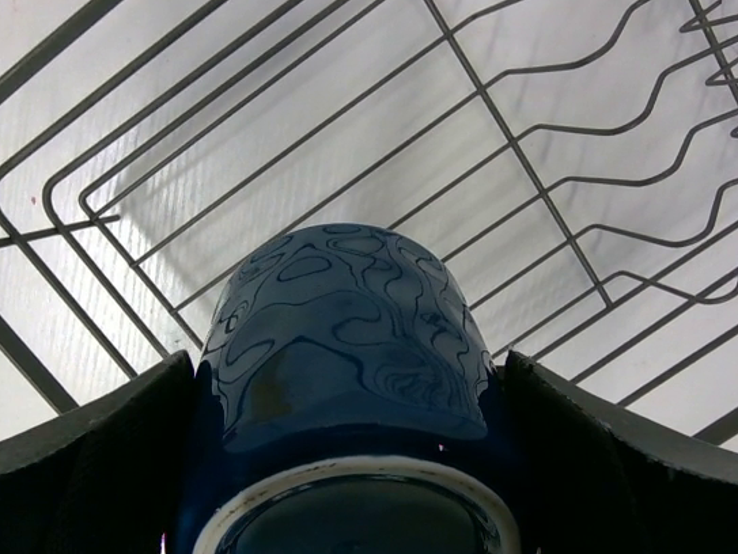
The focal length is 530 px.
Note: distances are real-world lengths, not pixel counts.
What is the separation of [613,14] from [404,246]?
0.696ft

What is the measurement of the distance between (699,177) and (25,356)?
340mm

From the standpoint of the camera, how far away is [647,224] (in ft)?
1.006

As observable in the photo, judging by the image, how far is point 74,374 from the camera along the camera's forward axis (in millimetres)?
293

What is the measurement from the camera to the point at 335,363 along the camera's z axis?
106 mm

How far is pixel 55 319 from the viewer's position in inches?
11.25

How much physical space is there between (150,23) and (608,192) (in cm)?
25.8

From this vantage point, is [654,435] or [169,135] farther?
[169,135]

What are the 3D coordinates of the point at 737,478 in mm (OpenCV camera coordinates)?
(42, 23, 60)

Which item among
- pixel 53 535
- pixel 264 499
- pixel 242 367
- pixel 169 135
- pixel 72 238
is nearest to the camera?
pixel 53 535

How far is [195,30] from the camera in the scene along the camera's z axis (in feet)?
0.862

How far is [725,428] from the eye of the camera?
21.2 centimetres

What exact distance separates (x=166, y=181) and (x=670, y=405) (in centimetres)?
32.8

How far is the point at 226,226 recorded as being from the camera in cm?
28.4

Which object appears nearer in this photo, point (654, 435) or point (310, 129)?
point (654, 435)

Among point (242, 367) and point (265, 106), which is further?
point (265, 106)

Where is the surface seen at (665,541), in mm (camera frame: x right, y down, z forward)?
(38, 34, 68)

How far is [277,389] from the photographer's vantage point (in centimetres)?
10.5

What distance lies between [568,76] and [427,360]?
0.233m

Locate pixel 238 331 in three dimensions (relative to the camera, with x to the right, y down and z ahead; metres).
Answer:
(-0.032, 0.014, 0.130)

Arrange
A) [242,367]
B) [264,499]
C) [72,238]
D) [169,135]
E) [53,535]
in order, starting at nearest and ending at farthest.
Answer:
1. [53,535]
2. [264,499]
3. [242,367]
4. [72,238]
5. [169,135]

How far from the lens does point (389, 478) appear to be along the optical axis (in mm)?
94

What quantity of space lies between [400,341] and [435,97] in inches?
7.88
